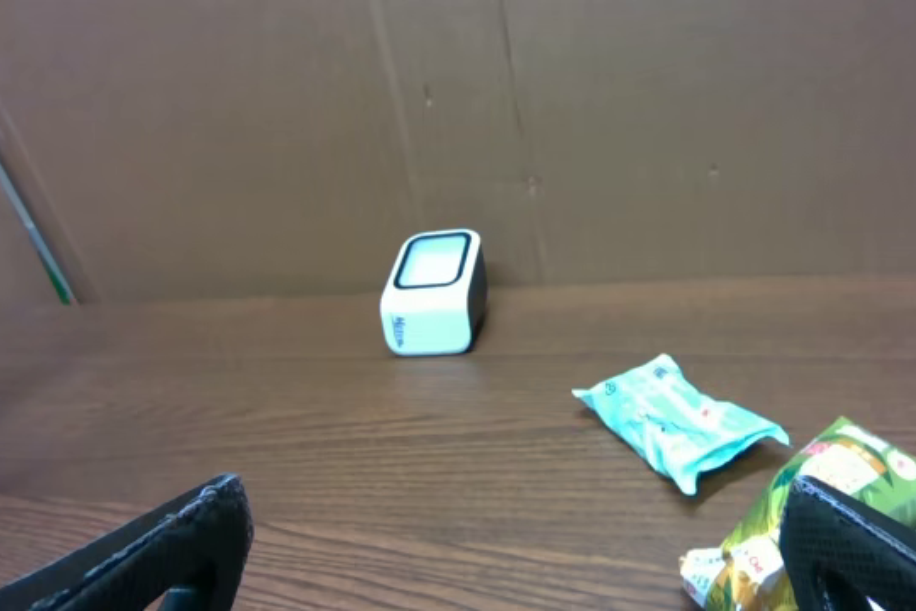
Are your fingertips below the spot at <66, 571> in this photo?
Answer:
No
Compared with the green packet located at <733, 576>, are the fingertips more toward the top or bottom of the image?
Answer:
Top
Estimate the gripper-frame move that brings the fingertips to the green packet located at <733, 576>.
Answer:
0.094 m right, 0.132 m down, 0.093 m forward
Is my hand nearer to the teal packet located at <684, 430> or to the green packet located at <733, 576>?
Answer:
The green packet
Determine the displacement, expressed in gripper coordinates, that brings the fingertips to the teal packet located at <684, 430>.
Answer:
0.109 m right, 0.150 m down, 0.216 m forward
